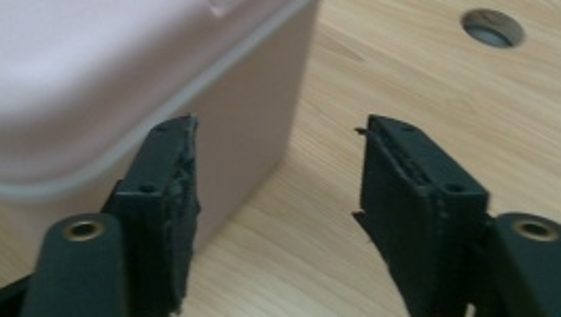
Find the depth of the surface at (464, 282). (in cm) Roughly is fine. approx. 8 centimetres
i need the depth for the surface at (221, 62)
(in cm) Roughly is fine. approx. 15 centimetres
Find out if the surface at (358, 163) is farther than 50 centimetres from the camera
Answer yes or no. no
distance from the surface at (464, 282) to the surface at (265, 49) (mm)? approx. 117 millimetres
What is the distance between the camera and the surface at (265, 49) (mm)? approx. 171 millimetres
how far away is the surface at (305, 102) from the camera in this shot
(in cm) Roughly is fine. approx. 31 centimetres
